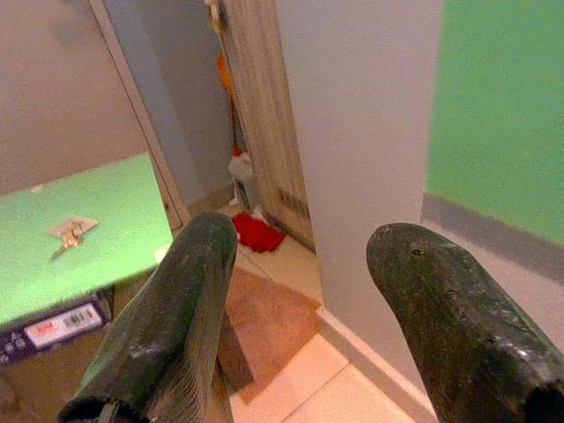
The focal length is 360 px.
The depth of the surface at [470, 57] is 33.0 cm.
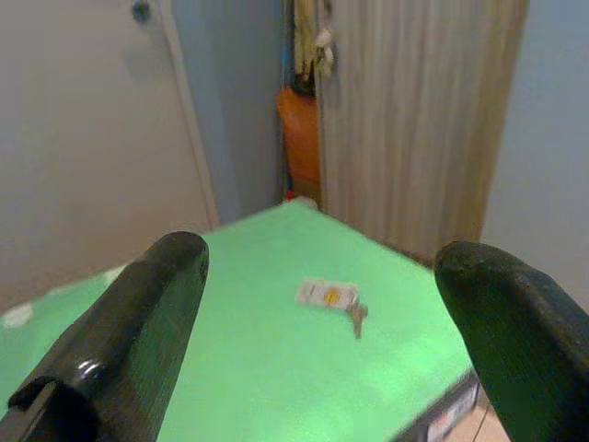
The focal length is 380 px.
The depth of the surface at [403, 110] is 89.2 cm.
